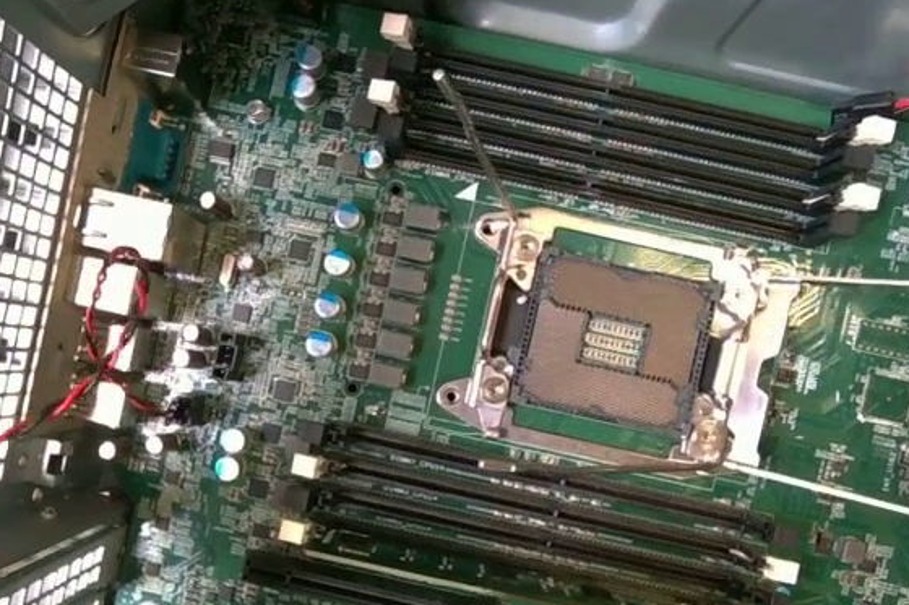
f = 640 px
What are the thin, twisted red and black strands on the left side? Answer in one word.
Wires
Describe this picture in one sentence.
It shows a computer motherboard inside a case, with an open processor socket between two groups of long memory slots.
For a 5 inches opening, is the square socket at pixel (616, 341) narrow enough? Return a boolean.
True
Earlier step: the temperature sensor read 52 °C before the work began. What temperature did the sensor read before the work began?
52 °C
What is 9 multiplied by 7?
63
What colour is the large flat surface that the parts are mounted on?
It is green.
